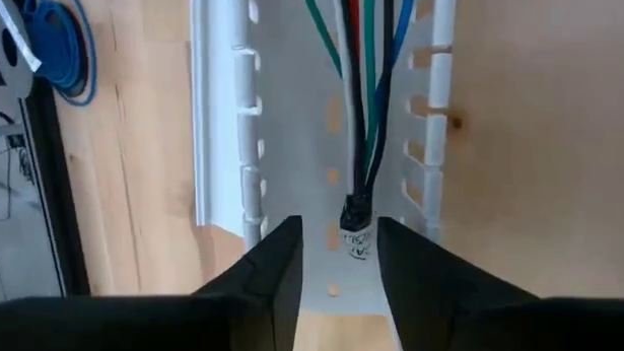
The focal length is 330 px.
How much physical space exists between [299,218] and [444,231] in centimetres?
5.9

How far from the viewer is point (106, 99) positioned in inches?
9.42

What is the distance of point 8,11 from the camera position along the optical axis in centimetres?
21.8

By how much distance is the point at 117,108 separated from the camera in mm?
233

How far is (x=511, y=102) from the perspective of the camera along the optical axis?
10.5 cm

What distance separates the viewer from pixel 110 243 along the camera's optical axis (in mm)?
285

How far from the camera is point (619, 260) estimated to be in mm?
99

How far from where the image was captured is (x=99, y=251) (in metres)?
0.300

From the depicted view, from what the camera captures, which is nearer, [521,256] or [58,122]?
[521,256]

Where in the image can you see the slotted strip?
(239, 144)

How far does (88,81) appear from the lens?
9.72 inches

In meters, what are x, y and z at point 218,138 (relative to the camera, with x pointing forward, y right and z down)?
(0.181, -0.051, -0.020)

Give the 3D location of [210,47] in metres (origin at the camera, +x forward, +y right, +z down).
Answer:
(0.170, -0.053, -0.067)

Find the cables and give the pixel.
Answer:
[370, 100]

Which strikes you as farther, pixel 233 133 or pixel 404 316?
pixel 233 133

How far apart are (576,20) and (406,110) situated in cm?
5.4

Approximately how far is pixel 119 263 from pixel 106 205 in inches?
2.05

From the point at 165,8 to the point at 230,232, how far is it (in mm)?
132

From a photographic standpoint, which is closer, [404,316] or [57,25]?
[404,316]
